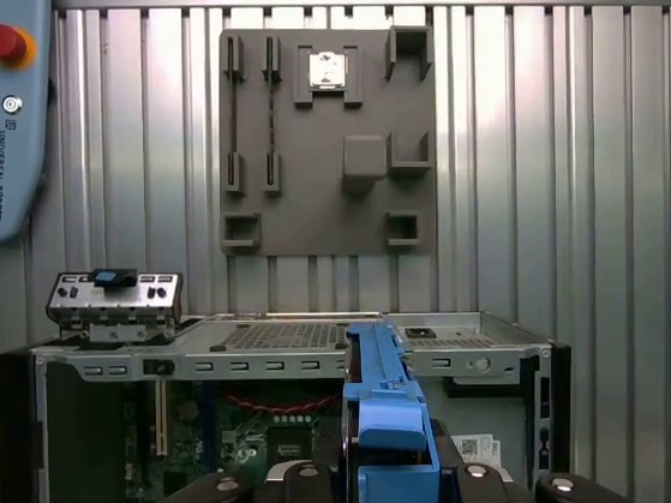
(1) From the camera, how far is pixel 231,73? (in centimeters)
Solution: 43.7 centimeters
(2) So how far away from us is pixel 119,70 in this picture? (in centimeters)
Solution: 46.4 centimeters
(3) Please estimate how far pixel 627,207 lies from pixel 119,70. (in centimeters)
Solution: 51.5 centimeters
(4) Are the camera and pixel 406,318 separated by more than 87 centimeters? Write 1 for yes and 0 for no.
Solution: 0
